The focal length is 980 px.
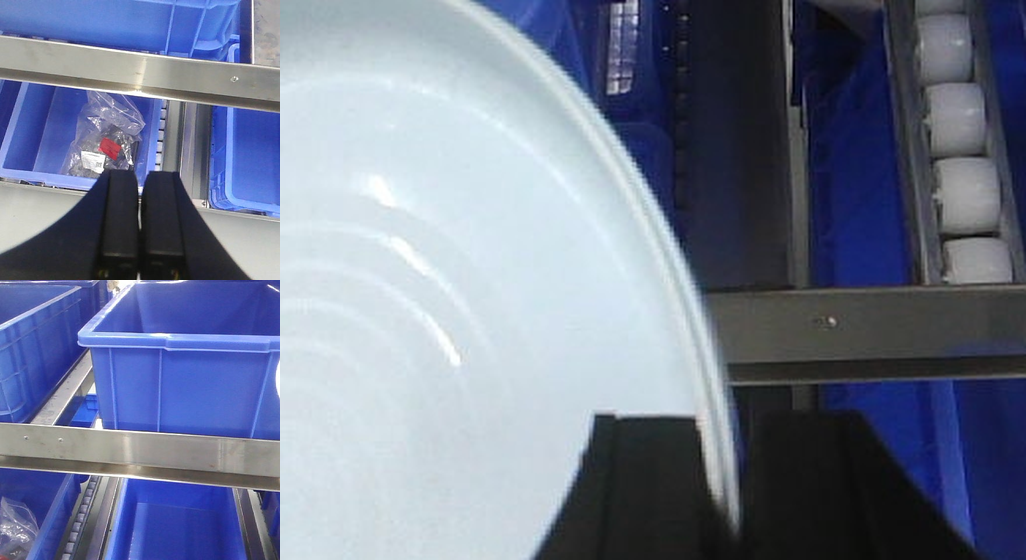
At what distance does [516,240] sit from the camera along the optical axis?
14.8 centimetres

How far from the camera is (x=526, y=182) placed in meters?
0.147

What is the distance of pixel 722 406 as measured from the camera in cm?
11.0

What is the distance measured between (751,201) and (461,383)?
0.696 feet

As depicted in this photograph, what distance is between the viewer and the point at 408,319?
156 millimetres

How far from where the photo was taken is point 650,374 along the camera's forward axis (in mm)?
136

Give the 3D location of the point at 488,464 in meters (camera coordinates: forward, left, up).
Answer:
(0.149, 0.024, -0.027)

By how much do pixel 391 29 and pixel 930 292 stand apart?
22.5 cm

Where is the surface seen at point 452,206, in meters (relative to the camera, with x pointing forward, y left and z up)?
(0.154, 0.031, 0.011)

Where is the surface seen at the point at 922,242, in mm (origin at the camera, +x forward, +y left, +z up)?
(364, -101, 14)

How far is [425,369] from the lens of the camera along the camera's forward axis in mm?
154

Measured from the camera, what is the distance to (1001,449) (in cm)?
85.0

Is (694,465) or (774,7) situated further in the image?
(774,7)

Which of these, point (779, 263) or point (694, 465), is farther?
point (779, 263)

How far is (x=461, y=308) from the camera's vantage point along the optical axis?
6.00 inches

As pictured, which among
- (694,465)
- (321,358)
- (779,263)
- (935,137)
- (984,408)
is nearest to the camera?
(694,465)

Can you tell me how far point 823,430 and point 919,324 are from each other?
0.849ft

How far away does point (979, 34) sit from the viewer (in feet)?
1.320

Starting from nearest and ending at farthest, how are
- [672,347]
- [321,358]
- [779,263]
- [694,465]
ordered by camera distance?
[694,465]
[672,347]
[321,358]
[779,263]

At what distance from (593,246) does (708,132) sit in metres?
0.226

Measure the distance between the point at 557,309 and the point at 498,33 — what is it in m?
0.040

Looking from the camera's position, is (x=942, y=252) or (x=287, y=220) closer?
(x=287, y=220)

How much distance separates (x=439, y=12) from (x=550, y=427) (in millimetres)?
62
